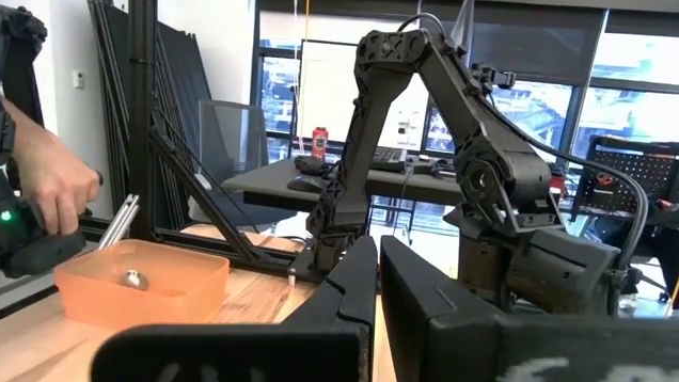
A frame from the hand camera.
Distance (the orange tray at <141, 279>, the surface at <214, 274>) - 14.8 centimeters
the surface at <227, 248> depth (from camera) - 67.6 centimeters
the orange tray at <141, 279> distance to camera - 52.9 centimeters
